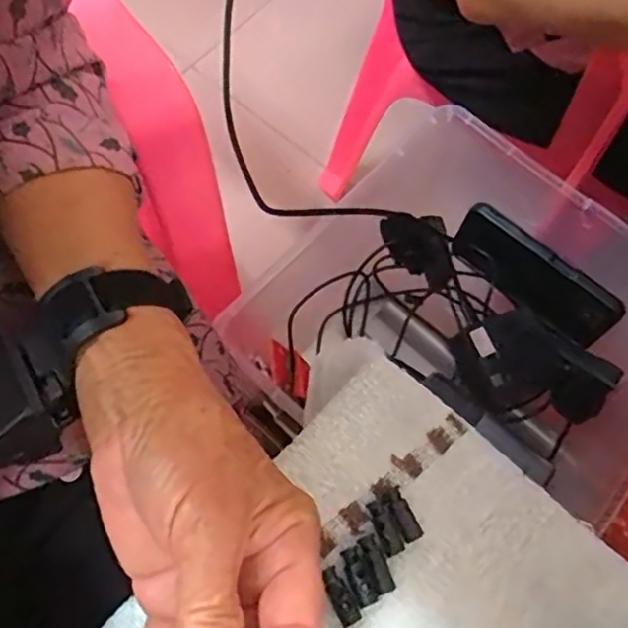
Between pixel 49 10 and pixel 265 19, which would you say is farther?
pixel 265 19

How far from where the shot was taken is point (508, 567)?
0.283 meters

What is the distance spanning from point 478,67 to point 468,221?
14.0 centimetres

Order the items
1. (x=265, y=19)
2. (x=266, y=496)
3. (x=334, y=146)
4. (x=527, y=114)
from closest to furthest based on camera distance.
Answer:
(x=266, y=496), (x=527, y=114), (x=334, y=146), (x=265, y=19)

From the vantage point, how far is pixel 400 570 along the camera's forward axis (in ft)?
0.916

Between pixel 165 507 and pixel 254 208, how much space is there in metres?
0.723

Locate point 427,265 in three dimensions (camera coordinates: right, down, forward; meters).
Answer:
(0.111, -0.047, 0.630)

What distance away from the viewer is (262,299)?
680 mm

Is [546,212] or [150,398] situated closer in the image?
[150,398]

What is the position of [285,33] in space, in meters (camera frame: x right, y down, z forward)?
(-0.052, -0.505, 1.151)

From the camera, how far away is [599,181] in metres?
0.567

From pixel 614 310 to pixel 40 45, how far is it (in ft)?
1.618

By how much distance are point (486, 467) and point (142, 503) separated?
0.157m

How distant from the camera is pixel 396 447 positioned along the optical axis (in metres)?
0.299

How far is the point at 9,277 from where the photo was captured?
343mm

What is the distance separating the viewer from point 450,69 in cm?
56.8

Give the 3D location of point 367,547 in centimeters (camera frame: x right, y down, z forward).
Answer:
(2.3, 10.1, 27.7)

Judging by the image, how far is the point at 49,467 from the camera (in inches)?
13.37

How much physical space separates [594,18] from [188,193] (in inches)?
10.06

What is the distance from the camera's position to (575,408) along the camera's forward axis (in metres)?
0.557

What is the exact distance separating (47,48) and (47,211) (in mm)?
86

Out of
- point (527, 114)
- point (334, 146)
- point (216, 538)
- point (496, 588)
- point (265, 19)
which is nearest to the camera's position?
point (216, 538)
